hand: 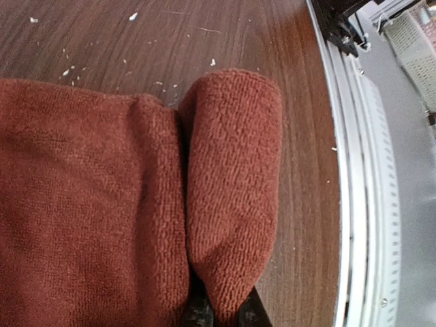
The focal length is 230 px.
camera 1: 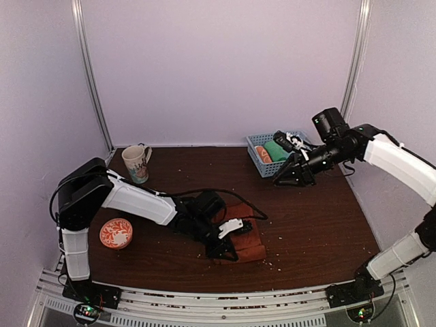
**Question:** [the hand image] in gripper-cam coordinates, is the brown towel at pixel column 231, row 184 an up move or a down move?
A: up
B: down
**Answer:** A

